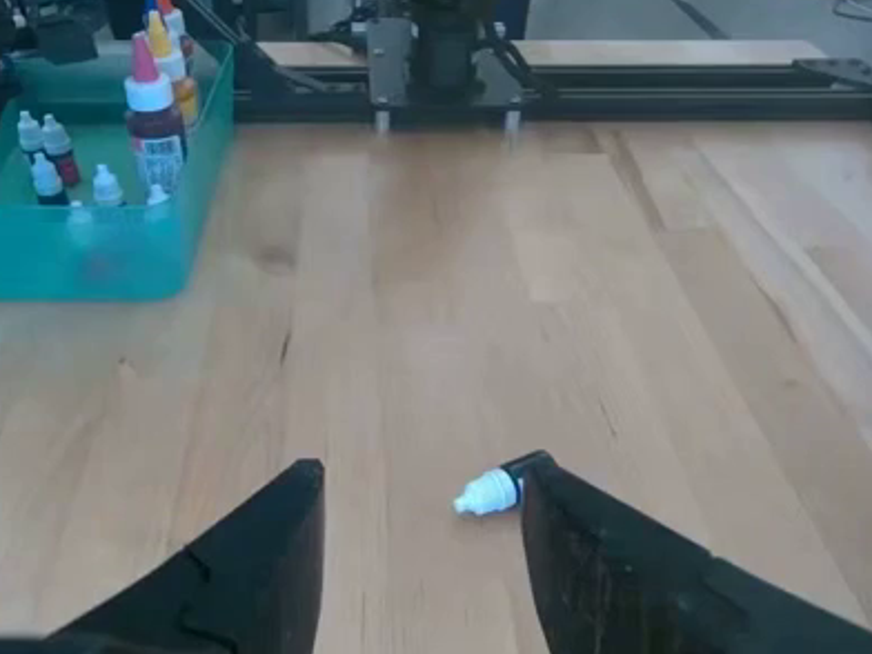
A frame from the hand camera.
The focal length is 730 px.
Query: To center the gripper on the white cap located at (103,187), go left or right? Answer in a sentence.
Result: That's left.
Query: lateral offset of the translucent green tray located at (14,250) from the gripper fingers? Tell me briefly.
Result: About 0.202 metres to the left.
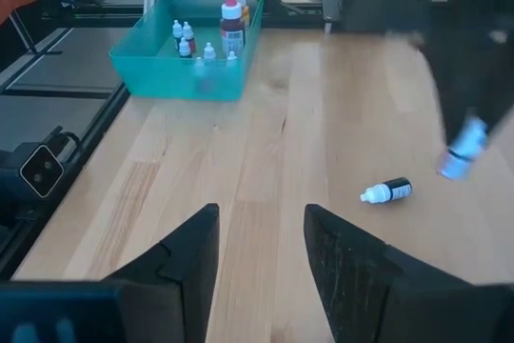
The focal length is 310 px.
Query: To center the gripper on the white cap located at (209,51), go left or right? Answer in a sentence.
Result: That's left.
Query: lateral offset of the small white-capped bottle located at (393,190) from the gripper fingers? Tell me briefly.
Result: About 0.143 metres to the right.
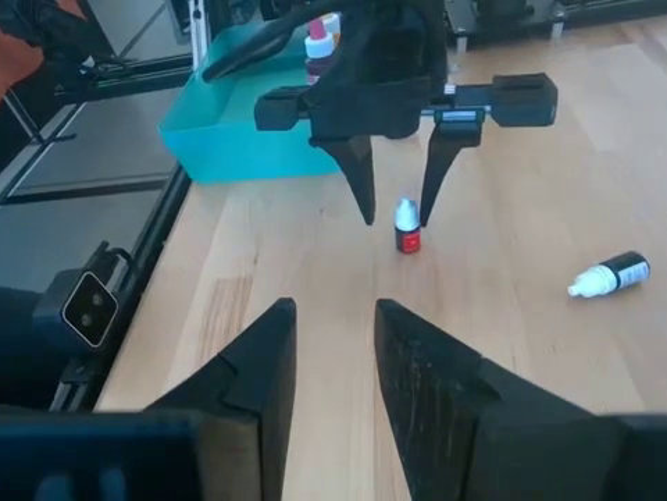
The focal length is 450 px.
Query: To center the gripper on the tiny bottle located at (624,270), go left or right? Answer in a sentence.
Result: That's right.
